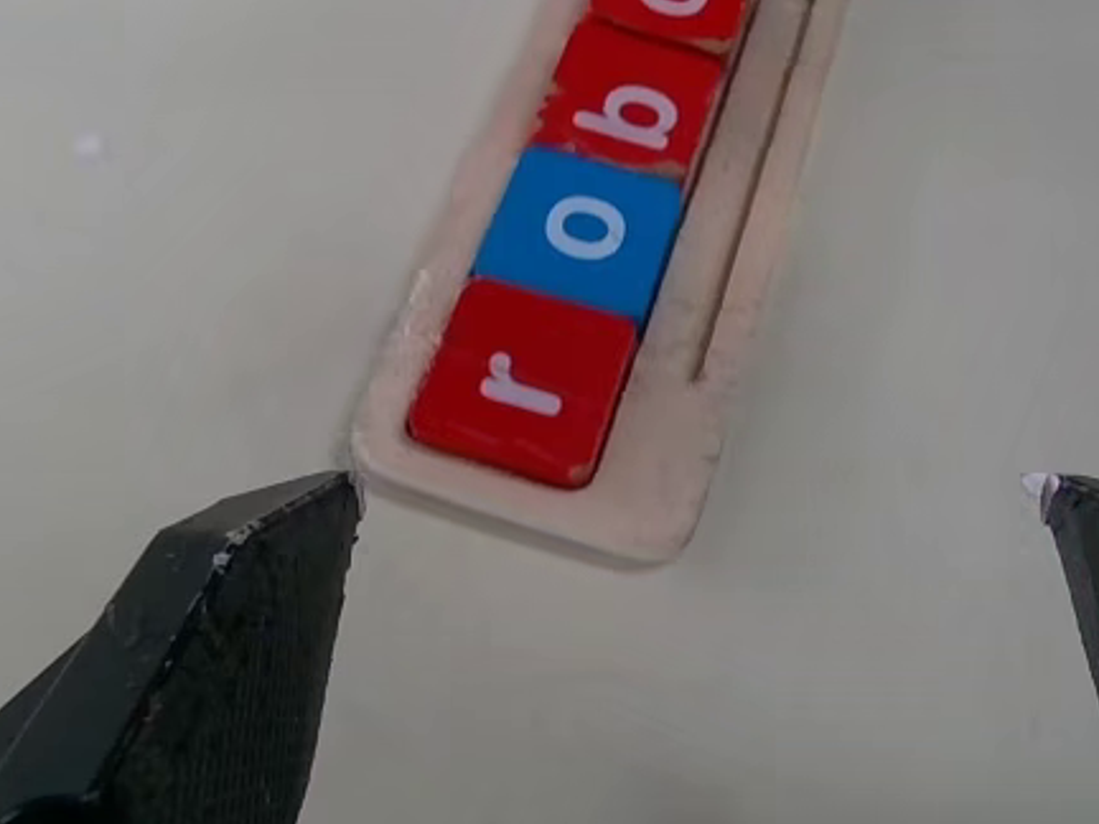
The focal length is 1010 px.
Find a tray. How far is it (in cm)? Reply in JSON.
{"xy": [540, 504], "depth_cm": 16.5}
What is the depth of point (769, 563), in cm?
16.7
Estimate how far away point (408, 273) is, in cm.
18.6
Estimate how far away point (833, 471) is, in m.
0.17
